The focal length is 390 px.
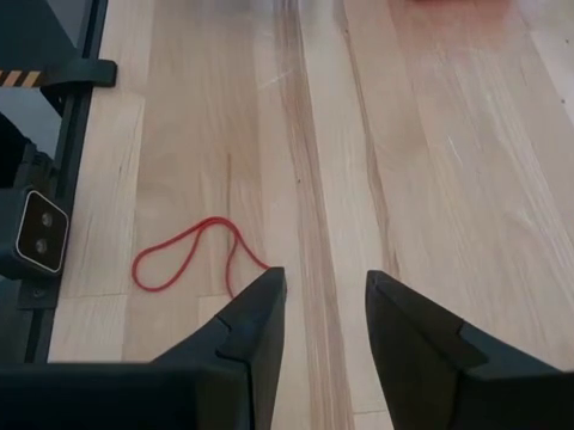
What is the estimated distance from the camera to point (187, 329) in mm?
250

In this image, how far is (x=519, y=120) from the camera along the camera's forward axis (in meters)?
0.34

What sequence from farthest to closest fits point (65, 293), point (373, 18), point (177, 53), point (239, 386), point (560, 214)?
point (373, 18)
point (177, 53)
point (560, 214)
point (65, 293)
point (239, 386)

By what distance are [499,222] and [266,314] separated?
27.8 centimetres

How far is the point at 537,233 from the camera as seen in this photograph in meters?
0.29

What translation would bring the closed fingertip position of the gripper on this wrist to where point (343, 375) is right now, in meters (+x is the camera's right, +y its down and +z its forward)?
(0.024, 0.083, 0.134)

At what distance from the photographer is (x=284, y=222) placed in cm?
28.6

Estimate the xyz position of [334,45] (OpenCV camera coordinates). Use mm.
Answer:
(45, -160, 365)

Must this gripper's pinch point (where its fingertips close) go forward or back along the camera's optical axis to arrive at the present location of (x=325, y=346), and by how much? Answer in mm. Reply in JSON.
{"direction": "forward", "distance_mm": 141}

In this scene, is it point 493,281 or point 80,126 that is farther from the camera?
point 80,126

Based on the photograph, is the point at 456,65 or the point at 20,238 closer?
the point at 20,238

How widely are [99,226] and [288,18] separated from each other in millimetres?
262

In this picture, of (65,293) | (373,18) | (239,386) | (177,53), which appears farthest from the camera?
(373,18)

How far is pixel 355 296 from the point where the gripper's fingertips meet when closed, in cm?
16.5

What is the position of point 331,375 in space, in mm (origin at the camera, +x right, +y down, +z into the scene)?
(28, 101, 243)

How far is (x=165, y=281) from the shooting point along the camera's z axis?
26.2cm

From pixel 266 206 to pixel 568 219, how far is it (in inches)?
9.40

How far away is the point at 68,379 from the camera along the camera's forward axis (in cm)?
3.5

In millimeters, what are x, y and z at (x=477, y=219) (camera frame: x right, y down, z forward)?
(147, 3, 297)

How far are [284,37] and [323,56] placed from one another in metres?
0.04

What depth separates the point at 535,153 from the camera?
1.070ft

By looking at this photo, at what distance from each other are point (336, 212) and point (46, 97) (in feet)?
0.86

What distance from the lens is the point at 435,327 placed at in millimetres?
71

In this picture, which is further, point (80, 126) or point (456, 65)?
point (456, 65)

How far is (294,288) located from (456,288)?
4.52 inches

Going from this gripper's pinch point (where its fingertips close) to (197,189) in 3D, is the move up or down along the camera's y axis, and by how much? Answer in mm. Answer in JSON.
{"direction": "up", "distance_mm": 38}

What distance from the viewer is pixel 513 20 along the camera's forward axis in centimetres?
39.6
